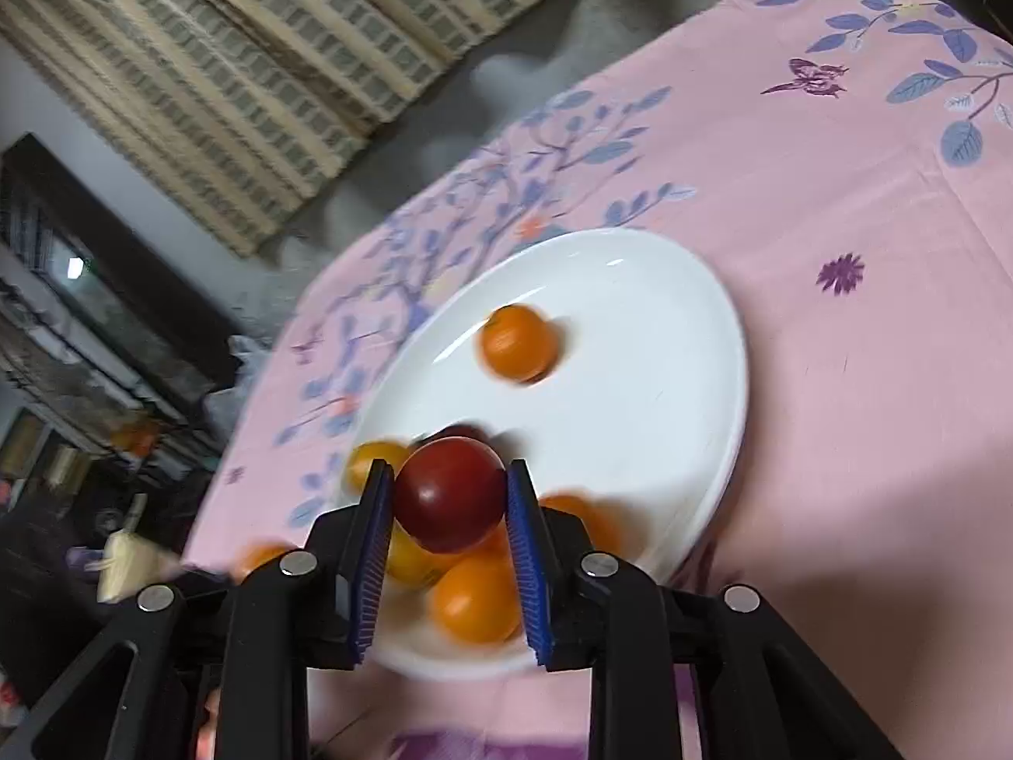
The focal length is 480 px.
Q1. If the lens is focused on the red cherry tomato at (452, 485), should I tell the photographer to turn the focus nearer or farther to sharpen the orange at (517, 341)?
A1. farther

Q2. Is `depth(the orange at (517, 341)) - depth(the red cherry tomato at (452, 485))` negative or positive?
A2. positive

